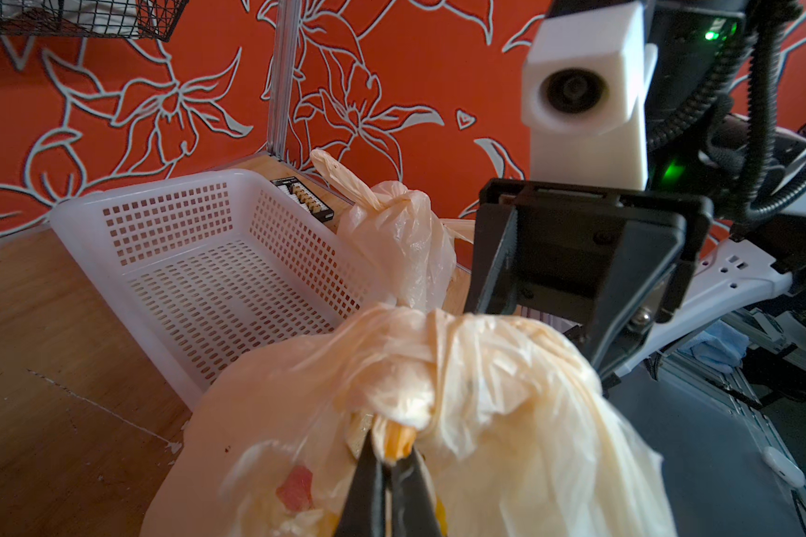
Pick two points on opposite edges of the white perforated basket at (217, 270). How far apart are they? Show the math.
Real span ≈ 27.5 cm
Opposite edges: (127, 327), (294, 202)
Span in the image = √((294 - 127)² + (327 - 202)²) = 209 px
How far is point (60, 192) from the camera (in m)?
0.48
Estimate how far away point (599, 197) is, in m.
0.15
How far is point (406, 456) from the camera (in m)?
0.08
